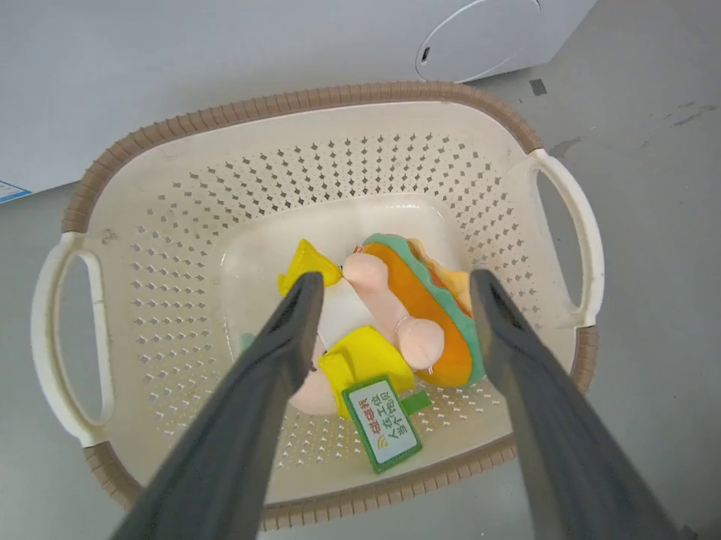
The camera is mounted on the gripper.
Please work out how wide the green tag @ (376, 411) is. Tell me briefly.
Maybe 31 millimetres.
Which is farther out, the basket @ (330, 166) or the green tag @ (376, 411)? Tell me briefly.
The basket is farther.
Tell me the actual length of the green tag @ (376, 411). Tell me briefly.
Estimated 52 millimetres.
